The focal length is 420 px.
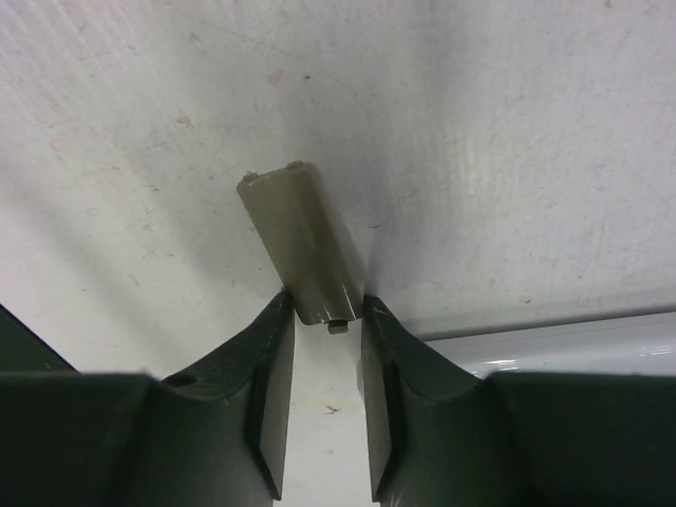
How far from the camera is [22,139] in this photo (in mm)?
113

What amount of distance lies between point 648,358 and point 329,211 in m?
0.117

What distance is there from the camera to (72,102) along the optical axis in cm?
10.5

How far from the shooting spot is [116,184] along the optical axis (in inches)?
4.75

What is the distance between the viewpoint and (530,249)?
5.12 inches

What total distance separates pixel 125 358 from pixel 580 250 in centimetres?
18.2

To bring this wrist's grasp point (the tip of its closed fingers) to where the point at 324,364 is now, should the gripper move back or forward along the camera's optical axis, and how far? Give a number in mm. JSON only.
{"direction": "forward", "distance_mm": 27}

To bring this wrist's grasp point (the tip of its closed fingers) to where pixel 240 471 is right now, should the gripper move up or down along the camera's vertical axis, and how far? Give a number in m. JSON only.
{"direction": "down", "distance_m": 0.016}

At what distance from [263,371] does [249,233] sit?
5.9 centimetres

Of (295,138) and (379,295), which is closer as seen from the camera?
(295,138)

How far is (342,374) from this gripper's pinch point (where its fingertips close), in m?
0.046

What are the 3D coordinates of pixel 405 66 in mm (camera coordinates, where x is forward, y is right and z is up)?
(96, 16, 43)

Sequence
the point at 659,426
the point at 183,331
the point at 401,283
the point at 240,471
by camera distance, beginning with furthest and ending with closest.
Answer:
the point at 183,331, the point at 401,283, the point at 240,471, the point at 659,426

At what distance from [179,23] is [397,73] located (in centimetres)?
5.1

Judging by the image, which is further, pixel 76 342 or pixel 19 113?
pixel 76 342

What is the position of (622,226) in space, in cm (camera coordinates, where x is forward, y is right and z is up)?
(12.3, 8.5, 0.8)

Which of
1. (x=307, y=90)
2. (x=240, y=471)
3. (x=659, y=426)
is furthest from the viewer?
(x=307, y=90)

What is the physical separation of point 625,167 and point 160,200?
0.131m

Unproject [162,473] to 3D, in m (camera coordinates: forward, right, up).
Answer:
(0.041, -0.017, -0.022)

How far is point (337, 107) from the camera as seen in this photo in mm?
103

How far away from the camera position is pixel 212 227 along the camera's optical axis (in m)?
0.130

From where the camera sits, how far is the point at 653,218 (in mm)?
120

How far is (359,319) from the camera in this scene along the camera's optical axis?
0.155 meters

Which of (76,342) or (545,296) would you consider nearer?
(545,296)

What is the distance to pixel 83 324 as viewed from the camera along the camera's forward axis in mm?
165

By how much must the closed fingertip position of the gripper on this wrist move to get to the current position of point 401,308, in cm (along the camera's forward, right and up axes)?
(0.2, 2.7, -0.2)
